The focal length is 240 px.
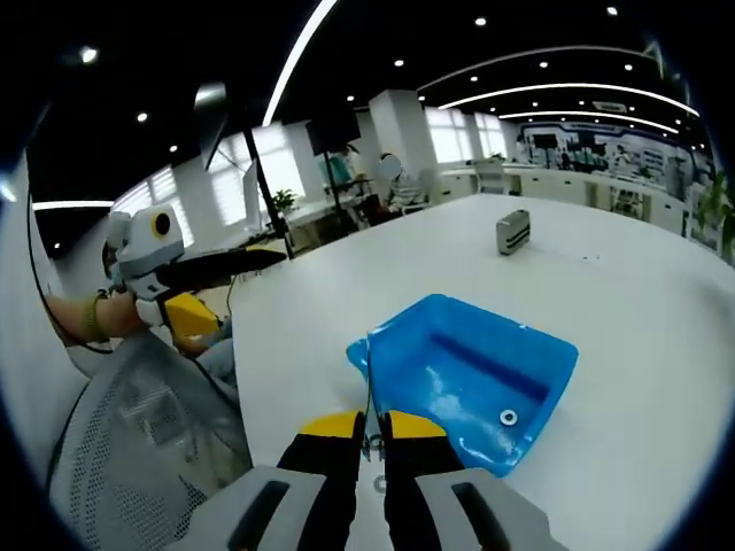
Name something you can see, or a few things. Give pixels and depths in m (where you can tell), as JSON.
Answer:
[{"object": "container", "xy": [470, 363], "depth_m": 0.221}, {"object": "tweezers", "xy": [369, 386]}]

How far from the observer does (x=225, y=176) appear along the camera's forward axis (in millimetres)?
3172

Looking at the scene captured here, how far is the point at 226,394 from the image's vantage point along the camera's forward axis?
24.3cm

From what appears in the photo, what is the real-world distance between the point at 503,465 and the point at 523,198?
1.073 meters

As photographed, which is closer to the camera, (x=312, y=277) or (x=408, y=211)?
(x=312, y=277)

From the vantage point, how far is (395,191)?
203.8 cm

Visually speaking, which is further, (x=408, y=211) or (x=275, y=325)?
(x=408, y=211)

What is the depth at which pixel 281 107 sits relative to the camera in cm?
299.5

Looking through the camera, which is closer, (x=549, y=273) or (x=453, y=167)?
(x=549, y=273)

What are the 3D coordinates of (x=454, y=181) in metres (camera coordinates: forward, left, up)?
(2.901, -1.132, 1.515)

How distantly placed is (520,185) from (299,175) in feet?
11.442

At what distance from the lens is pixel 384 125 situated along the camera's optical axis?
3.238 metres

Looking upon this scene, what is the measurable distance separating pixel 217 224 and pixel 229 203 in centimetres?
39.3

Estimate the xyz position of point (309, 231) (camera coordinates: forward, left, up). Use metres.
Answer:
(2.745, 0.720, 0.740)

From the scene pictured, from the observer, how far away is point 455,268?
419 mm

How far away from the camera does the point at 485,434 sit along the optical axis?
15.1cm

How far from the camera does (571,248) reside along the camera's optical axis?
371 mm

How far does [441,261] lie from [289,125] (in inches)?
174.95
